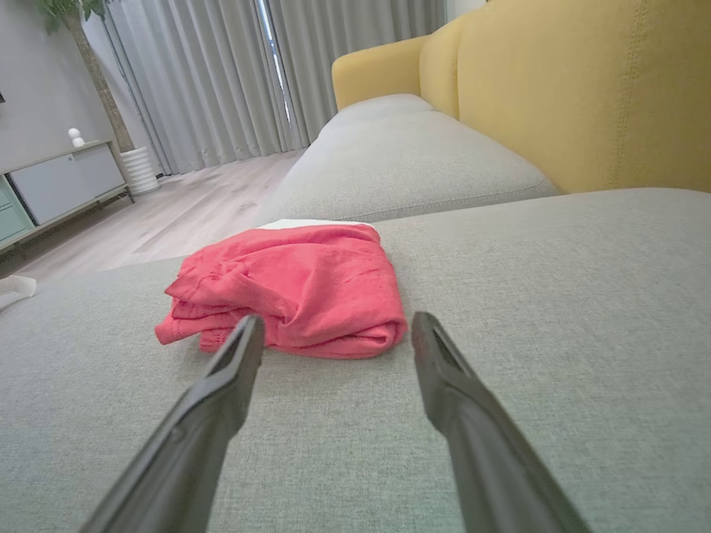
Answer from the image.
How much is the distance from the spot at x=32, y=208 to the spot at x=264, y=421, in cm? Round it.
257 cm

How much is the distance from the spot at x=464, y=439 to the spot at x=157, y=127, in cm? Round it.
434 cm

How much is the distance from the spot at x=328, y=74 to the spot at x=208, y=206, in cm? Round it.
190 cm

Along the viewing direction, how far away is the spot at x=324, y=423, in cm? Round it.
19 cm

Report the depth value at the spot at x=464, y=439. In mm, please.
71 mm

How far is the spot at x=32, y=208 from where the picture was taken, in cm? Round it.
197 cm

